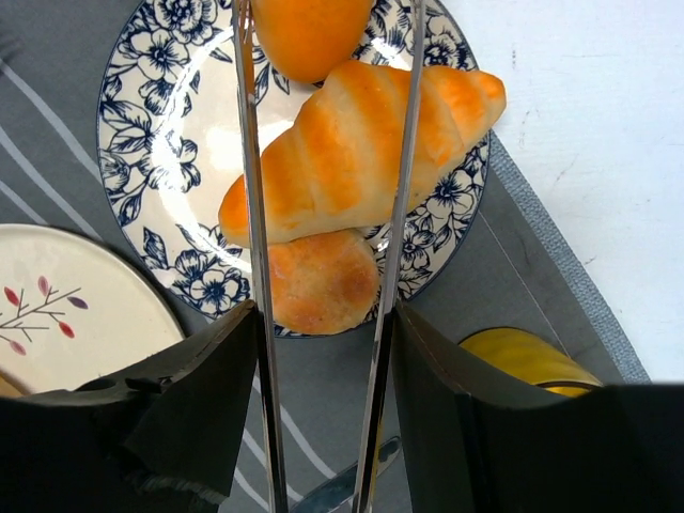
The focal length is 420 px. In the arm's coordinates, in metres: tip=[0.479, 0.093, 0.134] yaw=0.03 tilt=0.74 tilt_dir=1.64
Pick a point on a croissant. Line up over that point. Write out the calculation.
Croissant: pixel (331, 168)
Spot straight below the gripper: (335, 275)
Offset right in the image ≈ 0.000 m
Offset up in the image ≈ 0.052 m
Image right, in the arm's axes = (cos(yaw), sin(yaw)) = (cos(0.03), sin(0.03)) = (1.000, 0.030)
Image up, in the arm's axes = (-sin(yaw), cos(yaw)) = (-0.030, 1.000)
Move = offset right × image right + offset up × image up = 0.000 × (1.000, 0.030) + 0.052 × (-0.030, 1.000) = (-0.002, 0.052) m
Target = tip + move = (0.479, 0.093) + (-0.002, 0.052) = (0.477, 0.145) m
Length of the move = √((-0.002)² + 0.052²) = 0.052 m
Lined up already (within 0.02 m)? 0.052 ≥ 0.02, so no
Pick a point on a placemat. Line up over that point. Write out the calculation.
Placemat: pixel (514, 275)
Spot straight below the gripper: (335, 275)
Offset right in the image ≈ 0.109 m
Offset up in the image ≈ -0.007 m
Image right, in the arm's axes = (cos(yaw), sin(yaw)) = (cos(0.03), sin(0.03)) = (1.000, 0.030)
Image up, in the arm's axes = (-sin(yaw), cos(yaw)) = (-0.030, 1.000)
Move = offset right × image right + offset up × image up = 0.109 × (1.000, 0.030) + (-0.007) × (-0.030, 1.000) = (0.109, -0.004) m
Target = tip + move = (0.479, 0.093) + (0.109, -0.004) = (0.588, 0.089) m
Length of the move = √(0.109² + (-0.004)²) = 0.109 m
Lined up already (within 0.02 m)? 0.109 ≥ 0.02, so no
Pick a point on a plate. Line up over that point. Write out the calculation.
Plate: pixel (169, 149)
Spot straight below the gripper: (335, 275)
Offset right in the image ≈ -0.101 m
Offset up in the image ≈ 0.068 m
Image right, in the arm's axes = (cos(yaw), sin(yaw)) = (cos(0.03), sin(0.03)) = (1.000, 0.030)
Image up, in the arm's axes = (-sin(yaw), cos(yaw)) = (-0.030, 1.000)
Move = offset right × image right + offset up × image up = -0.101 × (1.000, 0.030) + 0.068 × (-0.030, 1.000) = (-0.103, 0.065) m
Target = tip + move = (0.479, 0.093) + (-0.103, 0.065) = (0.376, 0.158) m
Length of the move = √((-0.103)² + 0.065²) = 0.122 m
Lined up already (within 0.02 m)? 0.122 ≥ 0.02, so no
